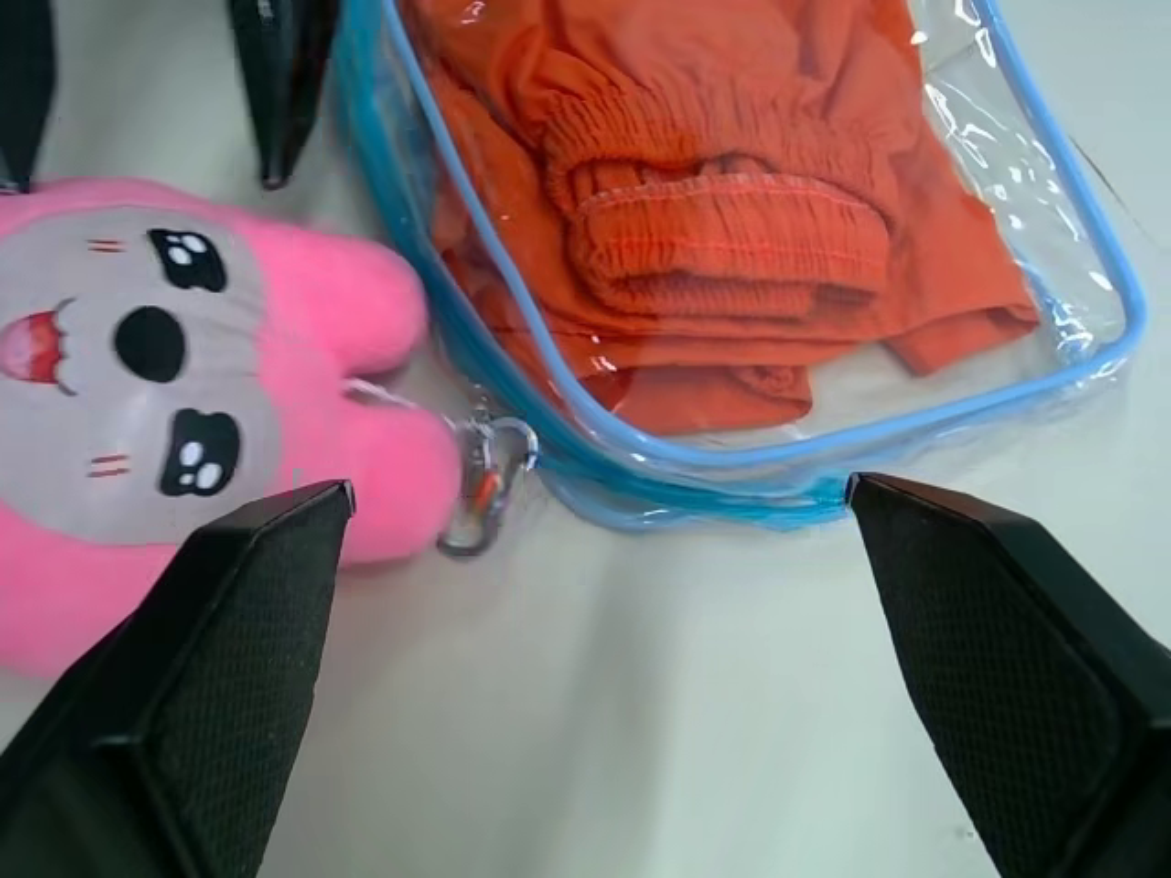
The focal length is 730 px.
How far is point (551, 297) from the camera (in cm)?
17.6
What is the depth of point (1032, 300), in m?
0.211
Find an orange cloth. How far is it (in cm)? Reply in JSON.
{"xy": [725, 200], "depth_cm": 18.4}
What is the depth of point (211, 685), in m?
0.062
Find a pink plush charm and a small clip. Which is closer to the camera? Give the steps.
Pink plush charm: at (185, 337), depth ≈ 12.3 cm
Small clip: at (489, 480), depth ≈ 17.2 cm
Comparison: 12.3 < 17.2
Closer: pink plush charm
